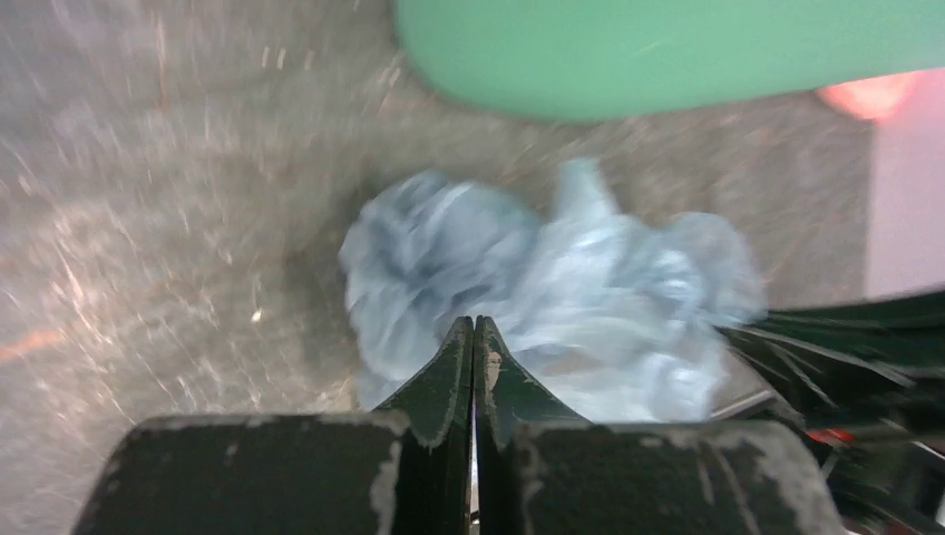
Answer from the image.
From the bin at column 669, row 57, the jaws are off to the left as seen in the photo.
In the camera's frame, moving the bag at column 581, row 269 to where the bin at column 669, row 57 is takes 2.2 cm to the right, 7.7 cm up and 4.9 cm back.
